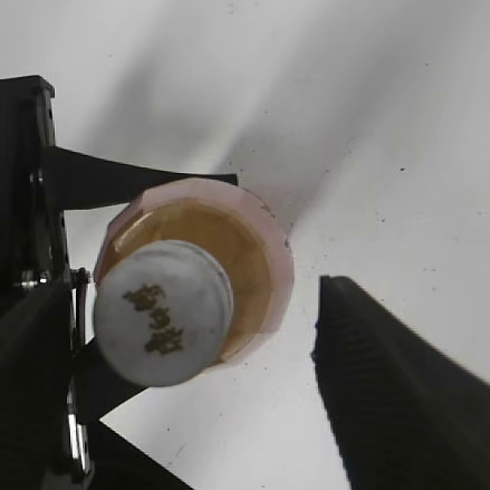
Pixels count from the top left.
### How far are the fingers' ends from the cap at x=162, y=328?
1.2 centimetres.

